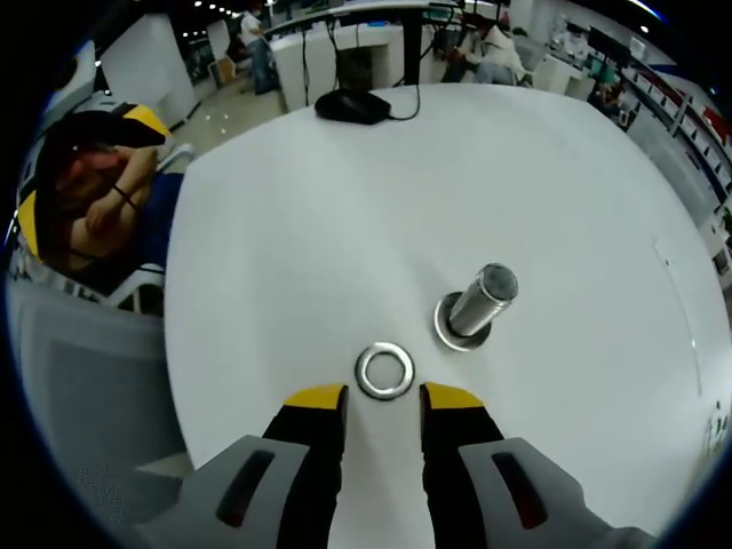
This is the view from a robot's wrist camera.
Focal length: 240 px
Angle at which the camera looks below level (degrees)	62
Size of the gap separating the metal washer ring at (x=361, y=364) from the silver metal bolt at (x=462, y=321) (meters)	0.021
